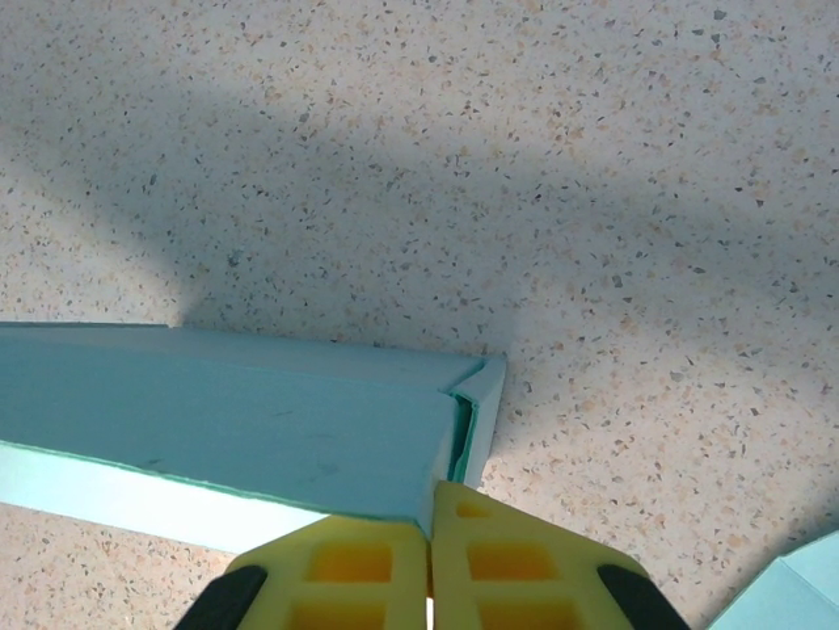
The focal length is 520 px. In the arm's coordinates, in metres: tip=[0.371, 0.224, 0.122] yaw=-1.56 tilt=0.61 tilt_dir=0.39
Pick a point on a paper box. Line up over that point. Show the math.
Paper box: pixel (223, 427)
Going straight down, the gripper lands at: (498, 437)
Offset right in the image ≈ -0.036 m
Offset up in the image ≈ 0.015 m
Image right, in the arm's axes = (cos(yaw), sin(yaw)) = (cos(-1.56), sin(-1.56)) = (0.011, -1.000)
Image up, in the arm's axes = (-sin(yaw), cos(yaw)) = (1.000, 0.011)
Move = offset right · image right + offset up · image up = -0.036 · (0.011, -1.000) + 0.015 · (1.000, 0.011) = (0.015, 0.036) m
Target = tip + move = (0.371, 0.224) + (0.015, 0.036) = (0.386, 0.260) m
Distance to move = √(0.015² + 0.036²) = 0.039 m
Lined up before moving (within 0.02 m)? 0.039 ≥ 0.02, so no
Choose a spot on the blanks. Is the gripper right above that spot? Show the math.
Blanks: pixel (793, 593)
Going straight down, the gripper lands at: (498, 437)
Offset right in the image ≈ 0.095 m
Offset up in the image ≈ -0.047 m
Image right, in the arm's axes = (cos(yaw), sin(yaw)) = (cos(-1.56), sin(-1.56)) = (0.011, -1.000)
Image up, in the arm's axes = (-sin(yaw), cos(yaw)) = (1.000, 0.011)
Move = offset right · image right + offset up · image up = 0.095 · (0.011, -1.000) + (-0.047) · (1.000, 0.011) = (-0.046, -0.096) m
Target = tip + move = (0.371, 0.224) + (-0.046, -0.096) = (0.325, 0.128) m
Distance to move = √((-0.046)² + (-0.096)²) = 0.106 m
Lined up (within 0.02 m)? 0.106 ≥ 0.02, so no
